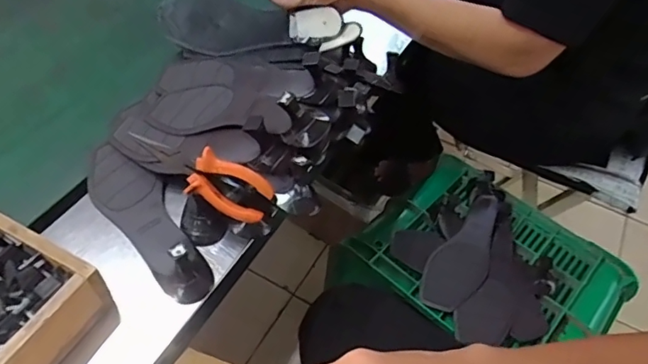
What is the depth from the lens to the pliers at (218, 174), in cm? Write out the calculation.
Opposite edges: (185, 164), (272, 214)
True size across the view ≈ 10.3 cm
Size in pixels = √((272 − 185)² + (214 − 164)²) = 100 px
Focal length ≈ 500 px
Distance from the camera = focal length × true size ÷ size in pixels = 500 × 10.3 ÷ 100 = 51.5 cm
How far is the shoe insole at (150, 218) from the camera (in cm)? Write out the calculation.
Opposite edges: (95, 151), (209, 291)
True size across the view ≈ 19.7 cm
Size in pixels = √((209 − 95)² + (291 − 151)²) = 181 px
Distance from the camera = focal length × true size ÷ size in pixels = 500 × 19.7 ÷ 181 = 54.4 cm
